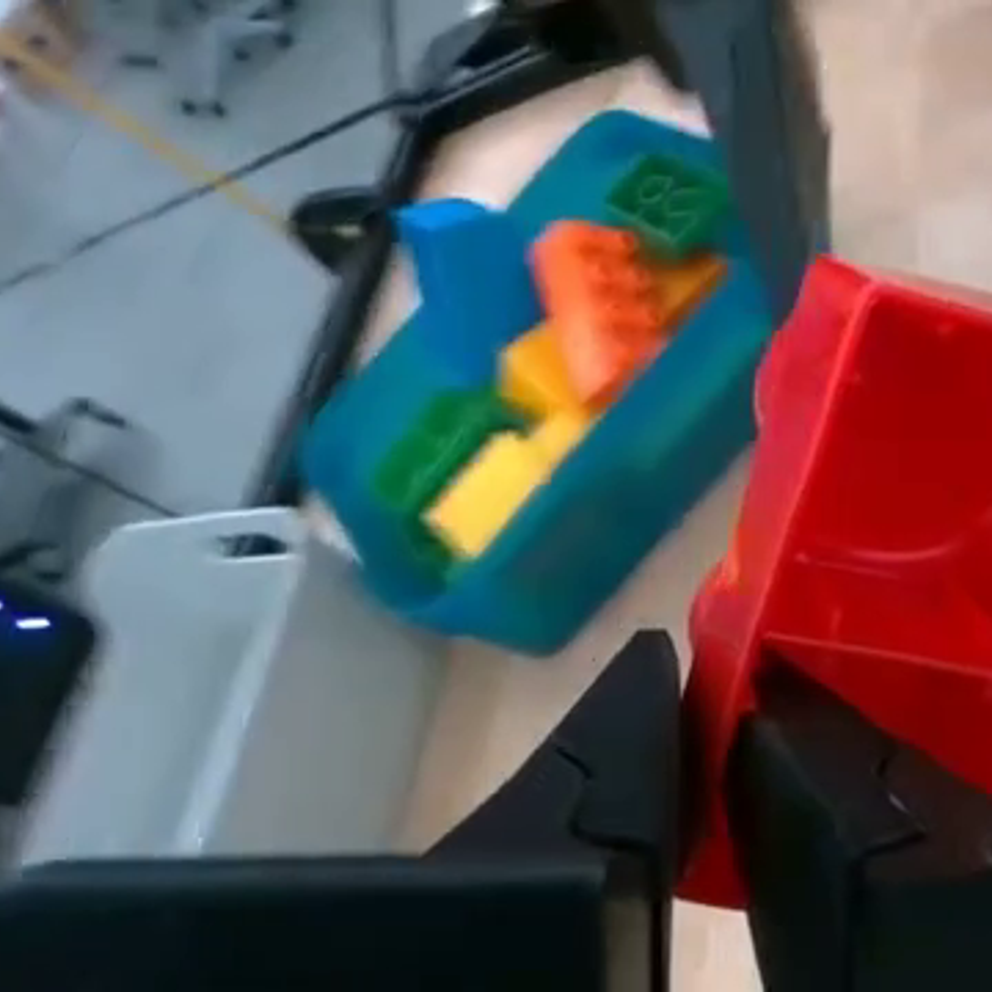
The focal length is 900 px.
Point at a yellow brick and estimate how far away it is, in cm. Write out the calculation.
Pixel: (469, 513)
Endpoints: (447, 541), (528, 444)
Size in pixels = √((528 − 447)² + (541 − 444)²) = 126 px
Physical size ≈ 4.0 cm
Distance from the camera = focal length × physical size / size in pixels = 900 × 4.0 / 126 = 28.6 cm
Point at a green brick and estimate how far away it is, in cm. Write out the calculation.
Pixel: (670, 194)
Endpoints: (642, 238), (701, 169)
Size in pixels = √((701 − 642)² + (238 − 169)²) = 91 px
Physical size ≈ 3.2 cm
Distance from the camera = focal length × physical size / size in pixels = 900 × 3.2 / 91 = 31.6 cm
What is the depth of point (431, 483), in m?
0.338
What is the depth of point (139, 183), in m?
3.985
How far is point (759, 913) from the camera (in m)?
0.084
